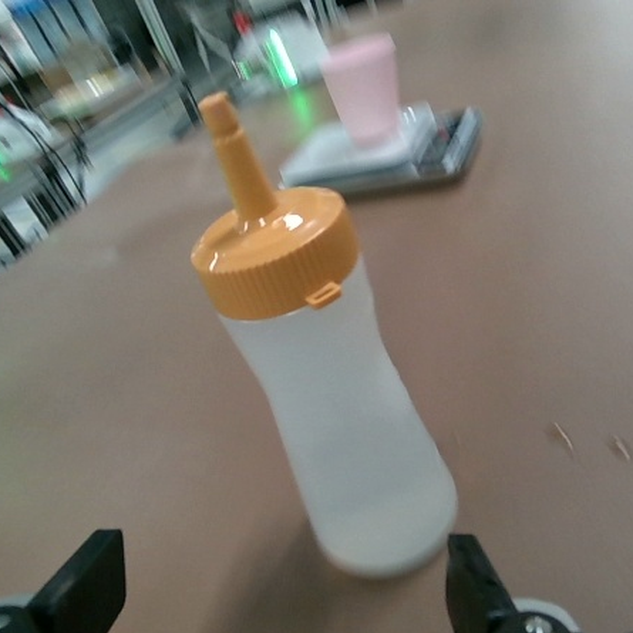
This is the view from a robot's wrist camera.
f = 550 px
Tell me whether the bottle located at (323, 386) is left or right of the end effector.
Hmm, right.
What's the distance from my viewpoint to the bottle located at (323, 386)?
Around 183 mm.
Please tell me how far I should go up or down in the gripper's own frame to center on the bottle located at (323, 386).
43 mm up in the wrist view.
